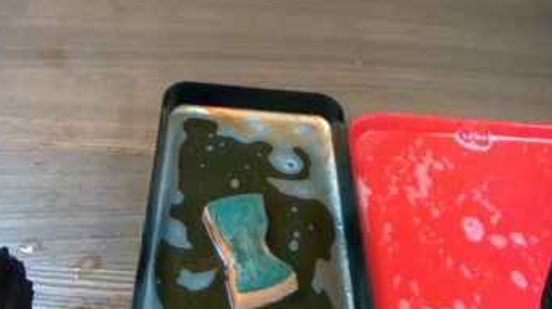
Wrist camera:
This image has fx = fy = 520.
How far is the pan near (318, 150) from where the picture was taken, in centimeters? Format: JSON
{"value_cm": 54.2}
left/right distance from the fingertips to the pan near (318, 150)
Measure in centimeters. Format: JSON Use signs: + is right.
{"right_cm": 3.2}
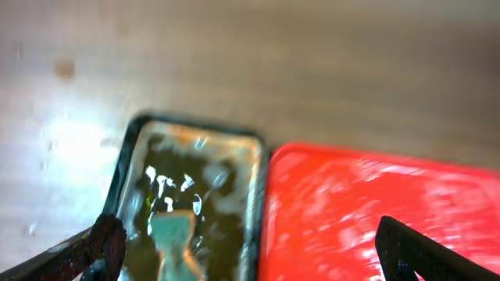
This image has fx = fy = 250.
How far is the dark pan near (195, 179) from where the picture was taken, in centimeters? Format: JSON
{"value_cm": 34.8}
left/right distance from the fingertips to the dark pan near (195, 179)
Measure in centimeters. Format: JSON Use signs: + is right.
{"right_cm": -7.5}
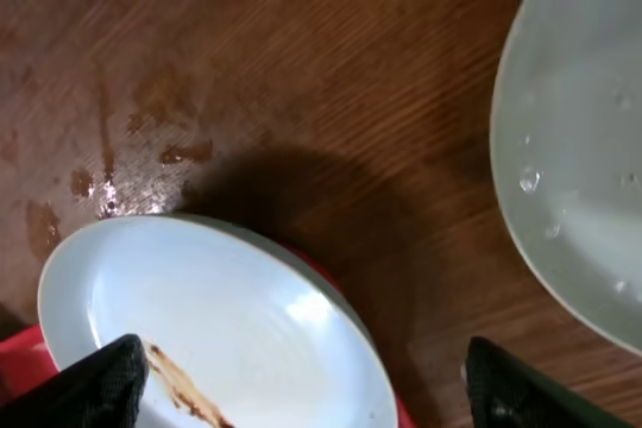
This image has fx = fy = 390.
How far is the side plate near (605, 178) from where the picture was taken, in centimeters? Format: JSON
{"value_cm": 14.2}
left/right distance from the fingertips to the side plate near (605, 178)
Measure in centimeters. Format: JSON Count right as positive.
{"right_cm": 11.2}
